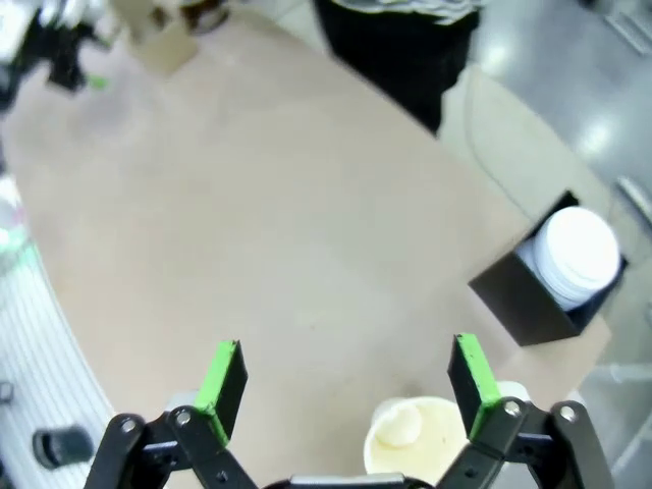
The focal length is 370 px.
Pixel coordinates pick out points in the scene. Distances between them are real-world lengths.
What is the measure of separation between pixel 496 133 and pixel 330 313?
56.98 inches

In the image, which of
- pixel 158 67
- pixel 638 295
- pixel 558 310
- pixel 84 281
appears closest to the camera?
pixel 558 310

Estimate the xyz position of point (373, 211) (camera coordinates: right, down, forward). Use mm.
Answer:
(61, -54, 482)

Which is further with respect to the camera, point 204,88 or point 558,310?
point 204,88

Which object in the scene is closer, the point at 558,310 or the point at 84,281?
the point at 558,310

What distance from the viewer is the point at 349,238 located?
0.472 meters

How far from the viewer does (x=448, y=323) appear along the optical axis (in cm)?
43.3

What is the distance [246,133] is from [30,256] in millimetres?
595

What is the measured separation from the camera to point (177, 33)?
0.528 m

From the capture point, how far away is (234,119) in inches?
21.26

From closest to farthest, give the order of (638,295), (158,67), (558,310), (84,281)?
(558,310)
(84,281)
(158,67)
(638,295)

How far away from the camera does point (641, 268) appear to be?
4.010ft

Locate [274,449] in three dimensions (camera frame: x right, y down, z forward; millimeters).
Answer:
(-62, 235, 398)

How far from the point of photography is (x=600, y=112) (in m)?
1.519

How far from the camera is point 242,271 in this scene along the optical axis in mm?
467

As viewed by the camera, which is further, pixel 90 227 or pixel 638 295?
pixel 638 295

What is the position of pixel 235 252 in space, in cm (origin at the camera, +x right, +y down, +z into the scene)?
(-11.8, -0.1, 47.6)

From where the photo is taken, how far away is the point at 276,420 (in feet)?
1.343

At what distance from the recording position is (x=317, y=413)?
0.410 meters

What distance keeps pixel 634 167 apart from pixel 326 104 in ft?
5.950

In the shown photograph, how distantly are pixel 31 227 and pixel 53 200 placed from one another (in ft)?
0.225

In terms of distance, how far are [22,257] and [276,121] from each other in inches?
26.35

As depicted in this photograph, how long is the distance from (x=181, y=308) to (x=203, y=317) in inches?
1.31
